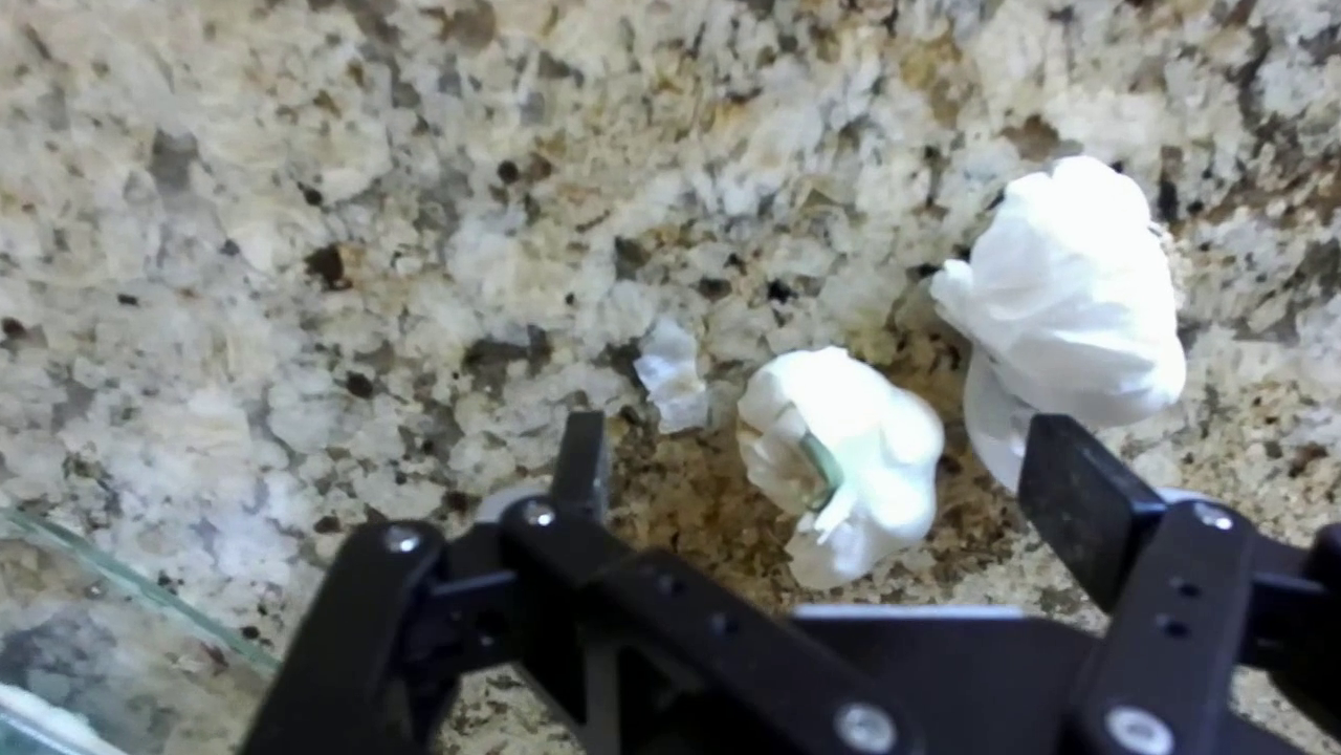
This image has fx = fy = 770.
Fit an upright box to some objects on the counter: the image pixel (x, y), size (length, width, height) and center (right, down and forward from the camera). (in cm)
1. garlic skin piece: [848, 452], [4.5, 4.1, 4.3], [3.7, 1.3, 16.8] cm

